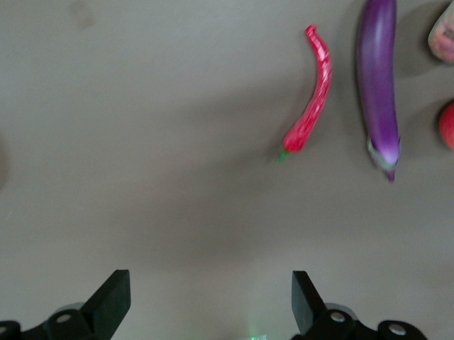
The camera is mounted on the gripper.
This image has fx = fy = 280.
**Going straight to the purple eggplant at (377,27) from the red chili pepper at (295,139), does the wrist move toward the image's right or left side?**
Right.

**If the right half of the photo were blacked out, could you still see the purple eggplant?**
No.

